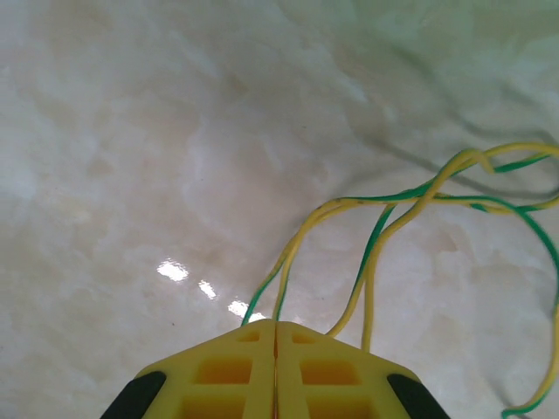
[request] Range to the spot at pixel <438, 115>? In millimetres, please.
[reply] Roughly 150 millimetres.
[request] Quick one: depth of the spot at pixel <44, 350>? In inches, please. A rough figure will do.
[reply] Roughly 8 inches.
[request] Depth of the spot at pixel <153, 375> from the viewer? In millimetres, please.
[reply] Roughly 63 millimetres.
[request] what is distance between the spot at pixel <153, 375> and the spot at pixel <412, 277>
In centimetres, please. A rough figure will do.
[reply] Roughly 13 centimetres.
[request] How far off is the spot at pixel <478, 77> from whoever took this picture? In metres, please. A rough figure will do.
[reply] Roughly 0.15 metres.
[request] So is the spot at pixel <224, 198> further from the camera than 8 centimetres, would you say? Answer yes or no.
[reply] Yes.
